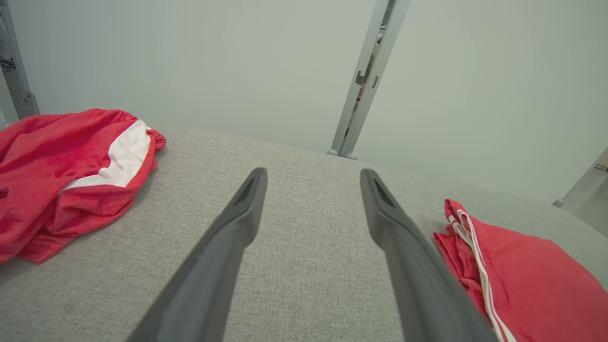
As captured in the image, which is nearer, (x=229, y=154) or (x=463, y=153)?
(x=229, y=154)

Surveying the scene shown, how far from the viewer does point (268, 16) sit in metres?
0.598

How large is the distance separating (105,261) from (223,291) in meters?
0.195

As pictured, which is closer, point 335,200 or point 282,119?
point 335,200

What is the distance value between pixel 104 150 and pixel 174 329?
0.962ft

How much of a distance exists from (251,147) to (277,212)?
17.2cm

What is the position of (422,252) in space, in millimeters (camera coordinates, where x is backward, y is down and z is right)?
(-65, 25, 34)

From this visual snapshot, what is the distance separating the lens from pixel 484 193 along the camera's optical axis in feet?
1.581

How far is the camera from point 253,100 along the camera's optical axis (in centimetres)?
70.5

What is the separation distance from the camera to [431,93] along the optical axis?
694 millimetres

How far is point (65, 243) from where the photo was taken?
18.6cm

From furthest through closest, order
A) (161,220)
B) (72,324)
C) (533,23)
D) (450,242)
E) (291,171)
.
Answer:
(533,23), (291,171), (450,242), (161,220), (72,324)

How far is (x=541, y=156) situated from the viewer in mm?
805

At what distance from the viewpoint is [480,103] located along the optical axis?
2.328ft

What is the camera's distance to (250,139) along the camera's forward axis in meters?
0.446

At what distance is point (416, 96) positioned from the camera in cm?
69.9

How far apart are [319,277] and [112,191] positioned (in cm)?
21.3

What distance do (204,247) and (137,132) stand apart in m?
0.299

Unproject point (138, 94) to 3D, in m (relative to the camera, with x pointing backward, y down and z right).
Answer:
(-0.693, -0.210, -0.500)

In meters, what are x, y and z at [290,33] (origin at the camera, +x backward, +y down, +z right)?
(-0.616, -0.349, -0.034)

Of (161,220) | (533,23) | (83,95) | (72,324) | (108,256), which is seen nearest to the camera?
(72,324)

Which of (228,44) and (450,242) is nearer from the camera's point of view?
(450,242)

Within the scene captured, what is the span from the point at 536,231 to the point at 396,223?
1.600ft
